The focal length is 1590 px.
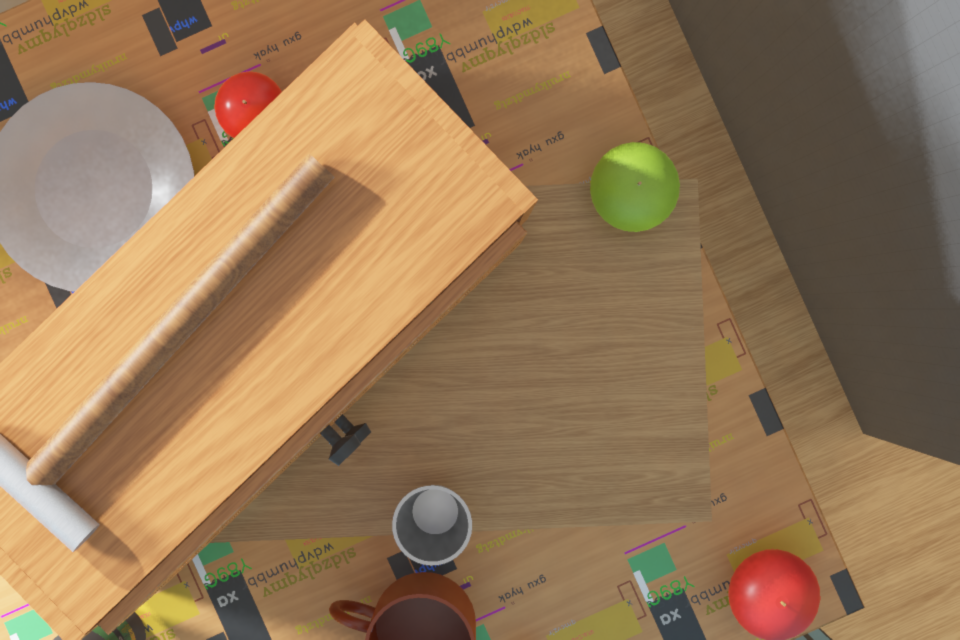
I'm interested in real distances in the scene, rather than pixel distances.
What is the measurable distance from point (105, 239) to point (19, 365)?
268mm

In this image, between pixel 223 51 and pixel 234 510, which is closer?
pixel 234 510

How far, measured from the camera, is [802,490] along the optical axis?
140.4cm

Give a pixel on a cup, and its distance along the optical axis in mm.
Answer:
(432, 525), 1398 mm

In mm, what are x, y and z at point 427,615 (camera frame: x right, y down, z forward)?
(-46, 260, 1400)

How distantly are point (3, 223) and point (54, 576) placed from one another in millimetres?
372

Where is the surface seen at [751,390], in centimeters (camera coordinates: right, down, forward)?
(23.9, 6.2, 140.3)

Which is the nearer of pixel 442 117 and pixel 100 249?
pixel 442 117

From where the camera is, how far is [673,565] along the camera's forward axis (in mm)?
1404

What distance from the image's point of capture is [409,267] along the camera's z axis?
3.769 feet

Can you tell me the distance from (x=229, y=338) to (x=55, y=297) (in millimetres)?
320

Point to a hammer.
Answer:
(148, 360)

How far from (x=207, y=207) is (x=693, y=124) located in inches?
49.70

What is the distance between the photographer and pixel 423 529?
1398 mm

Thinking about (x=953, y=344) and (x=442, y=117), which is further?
(x=953, y=344)

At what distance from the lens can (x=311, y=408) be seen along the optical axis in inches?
45.26

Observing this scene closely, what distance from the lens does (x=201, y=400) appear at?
3.771ft

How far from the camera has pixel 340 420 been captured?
1330mm

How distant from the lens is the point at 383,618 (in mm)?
1400
